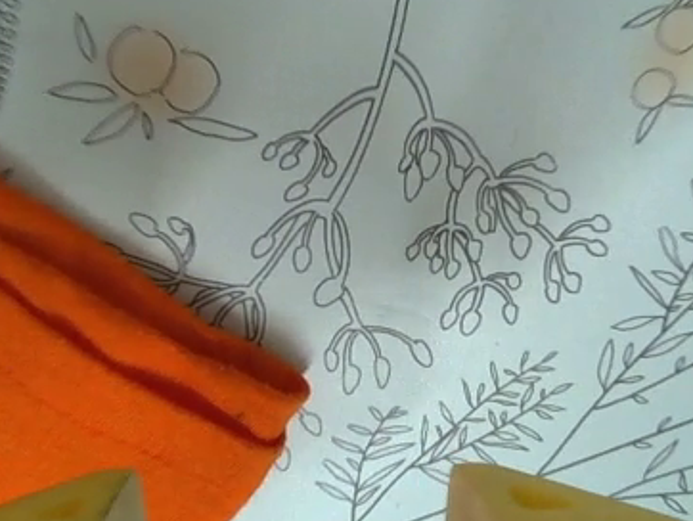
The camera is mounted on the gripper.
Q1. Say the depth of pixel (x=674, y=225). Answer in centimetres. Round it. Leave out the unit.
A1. 12

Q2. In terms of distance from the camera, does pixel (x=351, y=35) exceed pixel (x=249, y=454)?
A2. no

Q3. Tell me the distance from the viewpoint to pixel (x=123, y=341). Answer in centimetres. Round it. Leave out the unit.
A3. 13

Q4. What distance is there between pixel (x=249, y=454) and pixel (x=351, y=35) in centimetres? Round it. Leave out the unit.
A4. 7

